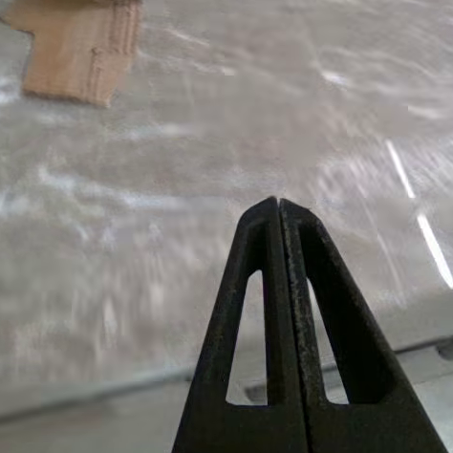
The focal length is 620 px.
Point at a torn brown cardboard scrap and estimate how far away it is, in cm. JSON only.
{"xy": [77, 5], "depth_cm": 32.6}
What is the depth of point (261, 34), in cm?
33.8
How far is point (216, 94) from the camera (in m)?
0.32
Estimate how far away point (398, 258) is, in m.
0.29
